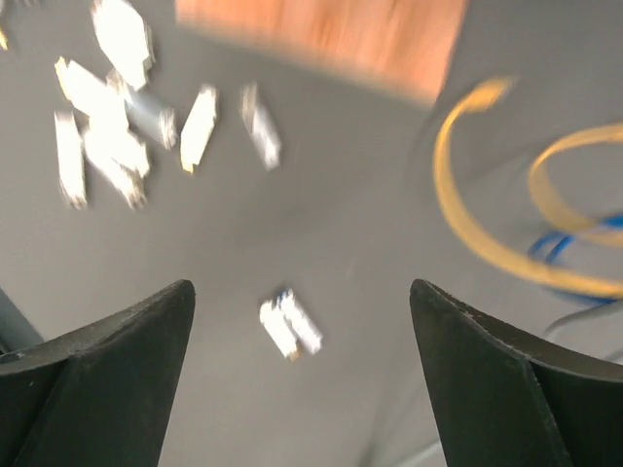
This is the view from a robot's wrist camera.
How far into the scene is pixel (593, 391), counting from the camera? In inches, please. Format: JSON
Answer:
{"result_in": 2.2}
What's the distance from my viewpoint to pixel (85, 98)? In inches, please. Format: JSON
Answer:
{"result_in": 11.2}
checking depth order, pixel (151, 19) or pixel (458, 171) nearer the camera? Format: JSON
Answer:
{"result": "pixel (151, 19)"}
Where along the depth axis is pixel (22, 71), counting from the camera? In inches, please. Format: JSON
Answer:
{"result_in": 11.0}
